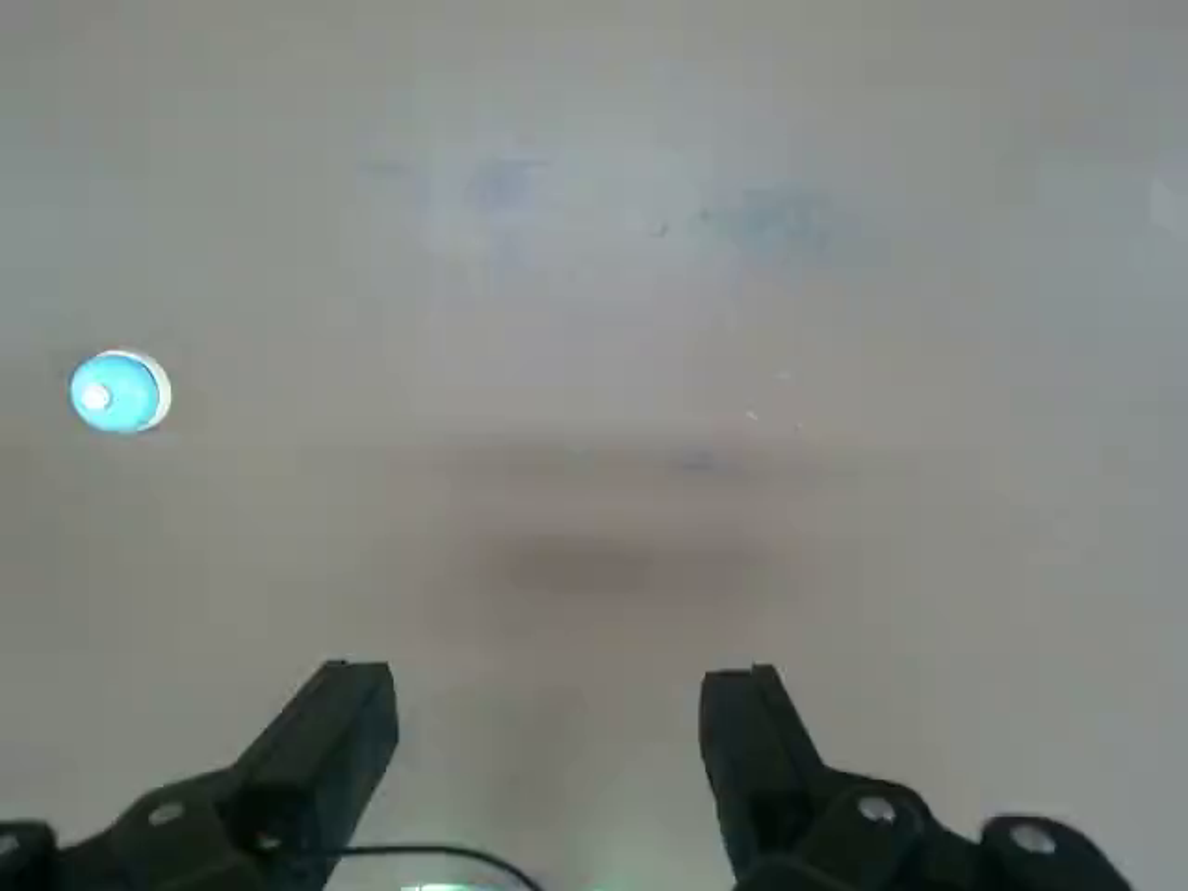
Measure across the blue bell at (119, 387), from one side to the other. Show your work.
Real span ~ 6.1 cm
Edges: (119, 351), (119, 431)
Apparent span = 431 - 351 = 80 px
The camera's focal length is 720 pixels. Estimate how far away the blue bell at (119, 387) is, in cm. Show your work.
Distance from the camera = focal length * real span / apparent span = 720 * 6.1 / 80 = 54.9 cm
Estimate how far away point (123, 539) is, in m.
0.584
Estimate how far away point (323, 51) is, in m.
0.512
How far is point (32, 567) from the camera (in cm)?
58.8
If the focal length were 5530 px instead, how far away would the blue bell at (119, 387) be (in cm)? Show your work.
Distance from the camera = focal length * real span / apparent span = 5530 * 6.1 / 80 = 421.7 cm
